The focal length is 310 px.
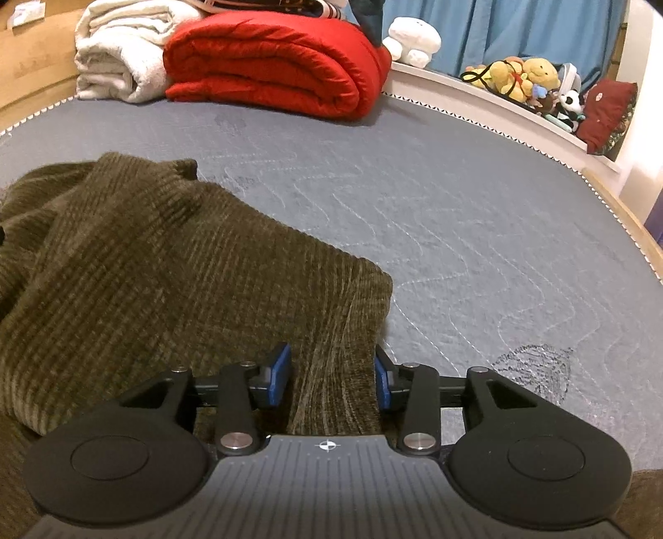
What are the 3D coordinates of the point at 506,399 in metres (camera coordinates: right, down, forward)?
(0.053, 0.036, 0.077)

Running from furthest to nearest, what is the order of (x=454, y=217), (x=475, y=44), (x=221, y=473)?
(x=475, y=44) > (x=454, y=217) > (x=221, y=473)

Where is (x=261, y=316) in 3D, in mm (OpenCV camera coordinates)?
(-42, 23, 187)

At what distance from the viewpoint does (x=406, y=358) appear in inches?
8.62

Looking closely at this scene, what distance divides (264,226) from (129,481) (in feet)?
0.754

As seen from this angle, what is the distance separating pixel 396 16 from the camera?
4.062ft

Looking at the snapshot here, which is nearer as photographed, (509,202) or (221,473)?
(221,473)

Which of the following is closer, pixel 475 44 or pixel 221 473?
pixel 221 473

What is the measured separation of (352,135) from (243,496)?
2.080 feet

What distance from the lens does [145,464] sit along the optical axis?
4.4 centimetres

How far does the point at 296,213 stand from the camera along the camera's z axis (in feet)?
1.105

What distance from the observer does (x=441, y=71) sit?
4.487 ft

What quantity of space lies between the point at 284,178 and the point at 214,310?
260mm

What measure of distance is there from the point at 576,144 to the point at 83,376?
1.454 meters

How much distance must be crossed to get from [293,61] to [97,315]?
2.127 feet

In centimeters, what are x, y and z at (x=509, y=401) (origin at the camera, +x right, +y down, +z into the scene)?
(5.3, 3.7, 7.5)

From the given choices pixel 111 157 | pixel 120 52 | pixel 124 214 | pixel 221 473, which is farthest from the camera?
pixel 120 52

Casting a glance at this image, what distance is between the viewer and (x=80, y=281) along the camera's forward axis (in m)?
0.136

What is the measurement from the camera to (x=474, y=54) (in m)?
1.233

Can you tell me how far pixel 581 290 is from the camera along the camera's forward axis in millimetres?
324

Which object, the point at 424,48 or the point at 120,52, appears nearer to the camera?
the point at 120,52

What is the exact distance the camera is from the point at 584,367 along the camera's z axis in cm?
22.9

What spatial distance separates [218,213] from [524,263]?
1.172 feet
